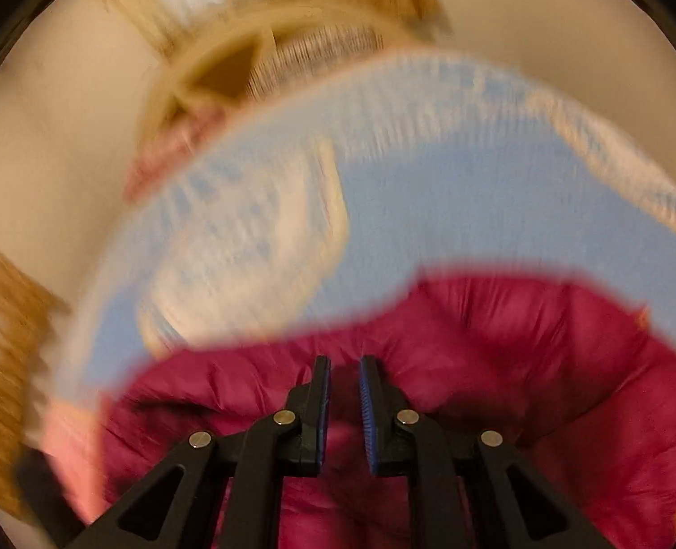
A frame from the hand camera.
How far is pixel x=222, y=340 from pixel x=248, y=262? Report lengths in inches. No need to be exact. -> I'd say 3 in.
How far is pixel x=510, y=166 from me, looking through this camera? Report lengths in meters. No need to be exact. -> Maybe 0.19 m.
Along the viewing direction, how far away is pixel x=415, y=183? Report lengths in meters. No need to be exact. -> Around 0.23 m.
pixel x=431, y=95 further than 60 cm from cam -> No.
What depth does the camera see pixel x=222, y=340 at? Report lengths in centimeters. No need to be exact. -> Looks like 22 cm.
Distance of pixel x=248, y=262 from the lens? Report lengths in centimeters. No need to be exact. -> The depth is 27 cm.
